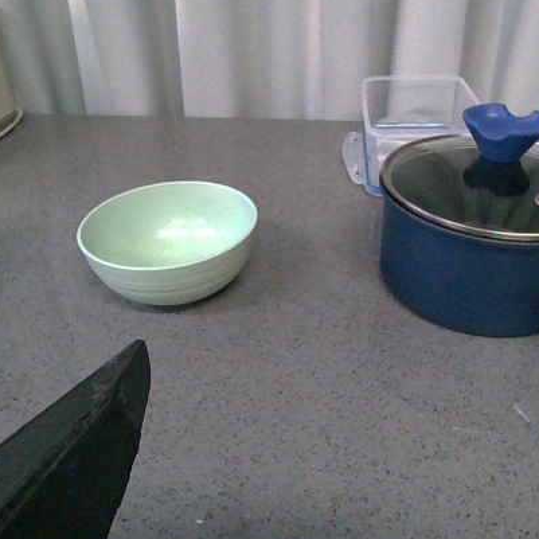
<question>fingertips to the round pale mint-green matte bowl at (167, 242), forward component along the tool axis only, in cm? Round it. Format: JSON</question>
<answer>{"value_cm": 32}</answer>
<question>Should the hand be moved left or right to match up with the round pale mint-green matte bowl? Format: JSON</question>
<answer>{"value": "left"}</answer>
